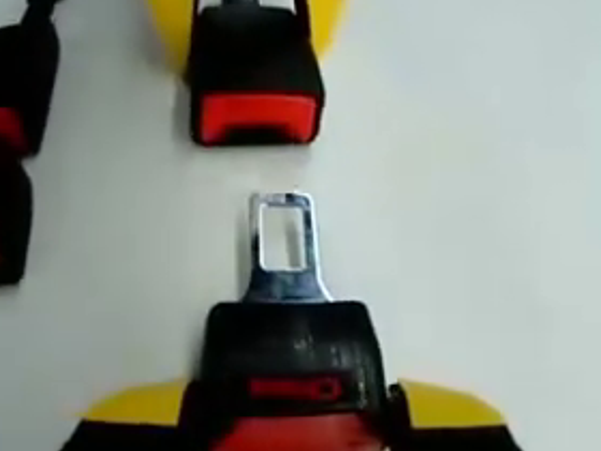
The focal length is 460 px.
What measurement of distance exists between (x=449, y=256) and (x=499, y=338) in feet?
0.12

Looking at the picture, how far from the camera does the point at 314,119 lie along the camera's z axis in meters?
0.17

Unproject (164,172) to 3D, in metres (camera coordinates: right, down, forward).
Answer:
(-0.053, -0.020, 0.169)

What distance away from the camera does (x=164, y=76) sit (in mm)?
196

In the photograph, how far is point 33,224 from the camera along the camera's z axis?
0.15 meters

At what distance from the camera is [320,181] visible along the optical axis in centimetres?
17.8

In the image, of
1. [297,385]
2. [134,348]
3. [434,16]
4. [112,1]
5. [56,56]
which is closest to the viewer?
[297,385]

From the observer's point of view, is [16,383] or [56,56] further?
[56,56]

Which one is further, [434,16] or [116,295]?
[434,16]

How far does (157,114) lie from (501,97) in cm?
17.6

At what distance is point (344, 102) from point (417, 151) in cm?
4.0

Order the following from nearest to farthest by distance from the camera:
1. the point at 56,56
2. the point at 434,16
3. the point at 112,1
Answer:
the point at 56,56 < the point at 112,1 < the point at 434,16

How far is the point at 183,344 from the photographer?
139 mm

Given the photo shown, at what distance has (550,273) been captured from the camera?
17.1 centimetres

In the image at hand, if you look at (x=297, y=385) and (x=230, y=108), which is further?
(x=230, y=108)

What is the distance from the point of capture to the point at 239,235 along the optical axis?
0.16 m

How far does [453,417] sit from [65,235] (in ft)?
0.46

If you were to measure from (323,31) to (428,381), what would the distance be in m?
0.15

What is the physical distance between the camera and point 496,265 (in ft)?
0.56

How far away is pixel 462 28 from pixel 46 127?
0.24 metres

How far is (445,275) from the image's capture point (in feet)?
0.54

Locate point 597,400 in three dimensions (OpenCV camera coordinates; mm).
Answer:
(119, 72, 144)

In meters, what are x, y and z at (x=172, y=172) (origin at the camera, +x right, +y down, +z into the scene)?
(-0.049, -0.020, 0.170)
